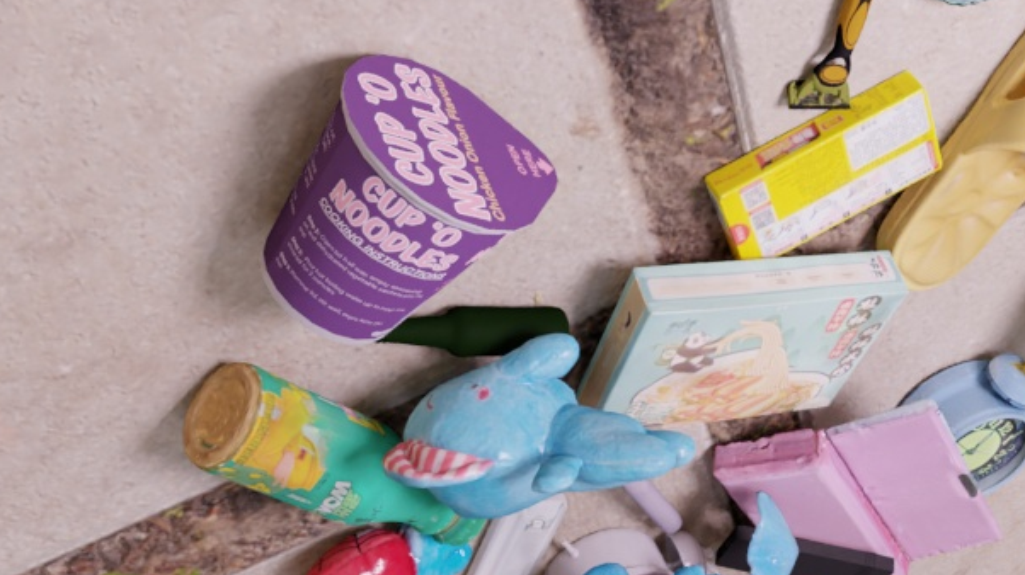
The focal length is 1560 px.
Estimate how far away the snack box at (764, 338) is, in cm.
105.5
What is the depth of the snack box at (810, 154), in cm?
101.3
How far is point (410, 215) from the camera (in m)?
0.78
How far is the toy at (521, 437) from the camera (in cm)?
95.7
